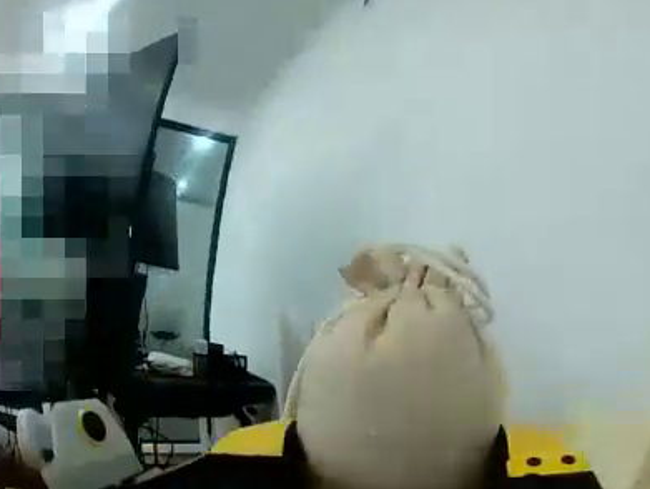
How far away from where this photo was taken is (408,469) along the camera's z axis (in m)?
0.079

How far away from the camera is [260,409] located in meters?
1.270

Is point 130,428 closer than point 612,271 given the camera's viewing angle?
No

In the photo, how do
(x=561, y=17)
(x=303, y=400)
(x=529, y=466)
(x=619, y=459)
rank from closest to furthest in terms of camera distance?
(x=529, y=466) < (x=303, y=400) < (x=619, y=459) < (x=561, y=17)

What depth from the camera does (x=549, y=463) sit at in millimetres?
64

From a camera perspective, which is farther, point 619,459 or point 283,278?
point 283,278

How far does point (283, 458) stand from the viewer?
8.1cm

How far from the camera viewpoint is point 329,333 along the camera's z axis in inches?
4.07

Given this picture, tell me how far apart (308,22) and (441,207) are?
4.597ft

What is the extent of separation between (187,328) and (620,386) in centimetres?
244.0

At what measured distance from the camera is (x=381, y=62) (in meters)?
1.019

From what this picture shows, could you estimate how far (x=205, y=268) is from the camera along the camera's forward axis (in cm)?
238.6

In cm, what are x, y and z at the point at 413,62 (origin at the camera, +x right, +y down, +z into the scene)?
(22.3, -51.9, 87.7)

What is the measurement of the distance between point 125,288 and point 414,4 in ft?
4.076

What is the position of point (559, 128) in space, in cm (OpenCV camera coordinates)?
(39.0, -21.0, 48.2)

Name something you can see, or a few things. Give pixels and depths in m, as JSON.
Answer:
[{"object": "dark monitor", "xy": [155, 223], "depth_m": 1.088}, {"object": "beige drawstring pouch", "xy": [396, 400], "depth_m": 0.085}]

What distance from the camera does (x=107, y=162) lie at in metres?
0.502

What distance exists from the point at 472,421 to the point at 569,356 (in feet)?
1.546
